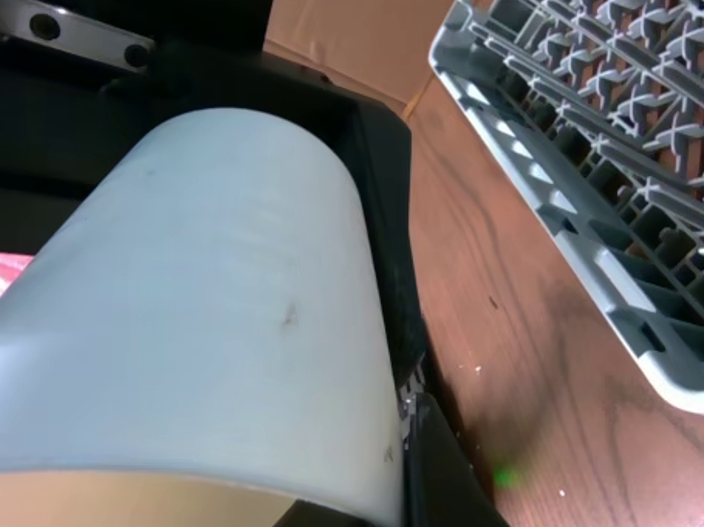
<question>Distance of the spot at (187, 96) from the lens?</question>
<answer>Approx. 12.9 centimeters.</answer>
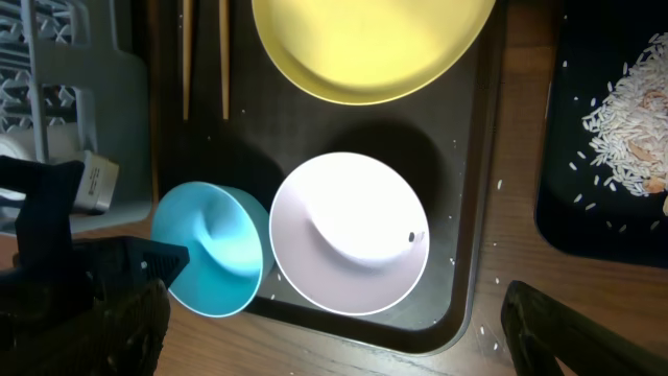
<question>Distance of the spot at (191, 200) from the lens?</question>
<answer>Approx. 32.1 centimeters.</answer>
